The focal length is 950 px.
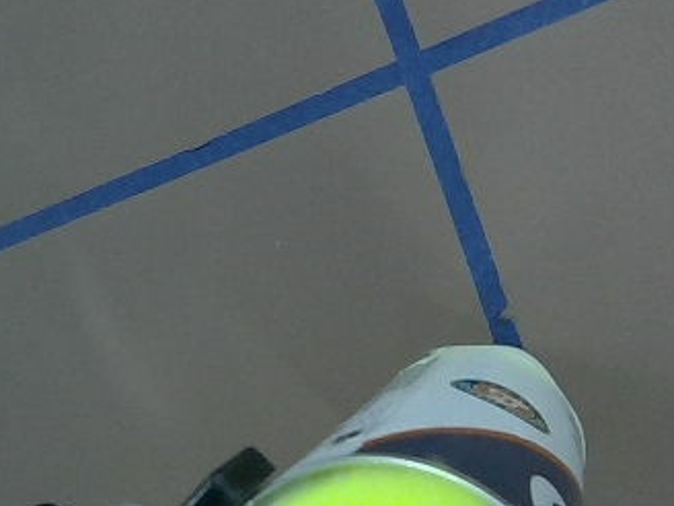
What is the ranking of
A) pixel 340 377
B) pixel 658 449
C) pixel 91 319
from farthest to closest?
1. pixel 91 319
2. pixel 340 377
3. pixel 658 449

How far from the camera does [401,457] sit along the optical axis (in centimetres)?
18.6

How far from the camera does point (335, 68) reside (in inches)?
15.33

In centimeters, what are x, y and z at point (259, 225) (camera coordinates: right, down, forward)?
(-3.3, -1.2, 39.9)

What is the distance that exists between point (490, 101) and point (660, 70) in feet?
0.201

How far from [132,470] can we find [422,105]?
202mm

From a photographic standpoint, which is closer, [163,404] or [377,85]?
[377,85]

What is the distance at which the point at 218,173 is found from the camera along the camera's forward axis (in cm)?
40.2

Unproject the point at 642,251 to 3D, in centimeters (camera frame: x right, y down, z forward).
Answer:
(11.3, 0.0, 36.5)

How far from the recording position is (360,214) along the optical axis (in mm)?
389

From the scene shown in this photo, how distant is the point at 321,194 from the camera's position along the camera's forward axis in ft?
1.287

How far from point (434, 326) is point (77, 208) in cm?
16.6

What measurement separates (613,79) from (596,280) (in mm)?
75

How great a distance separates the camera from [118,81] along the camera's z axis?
0.411 metres

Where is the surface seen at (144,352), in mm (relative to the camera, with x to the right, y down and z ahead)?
(-85, 44, 413)

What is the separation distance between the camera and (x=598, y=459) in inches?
14.58

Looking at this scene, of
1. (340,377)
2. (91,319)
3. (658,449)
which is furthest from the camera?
(91,319)

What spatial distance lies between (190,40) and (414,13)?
0.095m

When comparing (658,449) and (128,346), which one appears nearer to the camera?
(658,449)

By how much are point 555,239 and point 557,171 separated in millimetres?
26

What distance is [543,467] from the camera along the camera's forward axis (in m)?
0.218

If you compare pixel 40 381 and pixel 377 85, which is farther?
pixel 40 381

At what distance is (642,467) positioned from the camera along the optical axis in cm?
36.7
